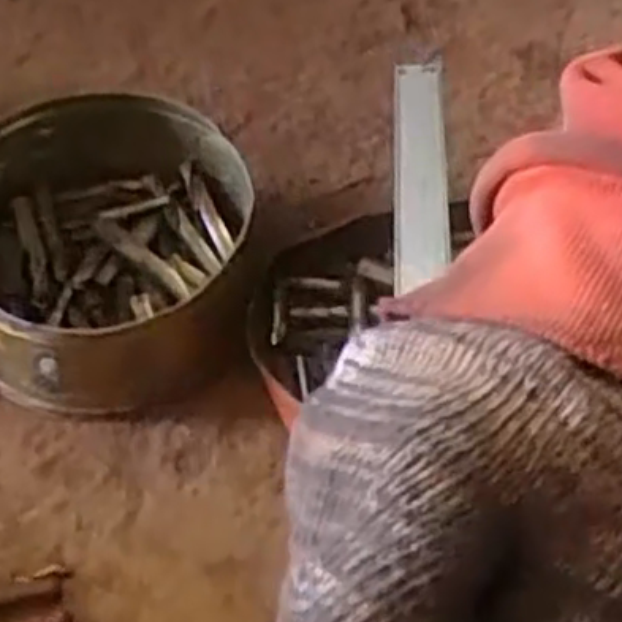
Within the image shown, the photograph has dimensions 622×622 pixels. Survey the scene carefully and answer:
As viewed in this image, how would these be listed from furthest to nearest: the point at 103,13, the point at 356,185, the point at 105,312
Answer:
the point at 103,13
the point at 356,185
the point at 105,312

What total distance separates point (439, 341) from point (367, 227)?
36.7cm

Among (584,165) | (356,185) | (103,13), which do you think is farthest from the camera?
(103,13)

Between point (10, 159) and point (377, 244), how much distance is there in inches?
9.33

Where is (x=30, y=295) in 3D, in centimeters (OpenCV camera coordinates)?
(-16.7, -0.9, 60.6)

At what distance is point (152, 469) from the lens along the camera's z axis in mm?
576

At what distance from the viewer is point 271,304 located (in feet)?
2.037

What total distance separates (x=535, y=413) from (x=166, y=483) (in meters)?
0.350

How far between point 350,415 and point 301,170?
0.463 metres

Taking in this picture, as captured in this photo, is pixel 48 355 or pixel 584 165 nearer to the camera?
pixel 584 165

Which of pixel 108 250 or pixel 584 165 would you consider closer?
pixel 584 165

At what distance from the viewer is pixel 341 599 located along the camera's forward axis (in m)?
0.237

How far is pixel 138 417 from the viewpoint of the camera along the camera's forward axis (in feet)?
1.924

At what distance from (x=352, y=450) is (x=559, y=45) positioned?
0.663 meters

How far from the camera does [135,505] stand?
0.556 metres

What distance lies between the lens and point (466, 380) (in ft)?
0.850

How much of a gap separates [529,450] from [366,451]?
0.125ft

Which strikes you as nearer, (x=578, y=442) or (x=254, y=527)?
(x=578, y=442)

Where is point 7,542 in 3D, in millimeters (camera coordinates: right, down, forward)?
(-161, 123, 537)

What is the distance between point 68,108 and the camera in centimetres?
63.0

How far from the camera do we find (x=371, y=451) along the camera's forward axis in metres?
0.246

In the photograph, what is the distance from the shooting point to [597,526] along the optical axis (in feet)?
0.832

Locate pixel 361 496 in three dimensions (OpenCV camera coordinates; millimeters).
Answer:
(12, 44, 243)
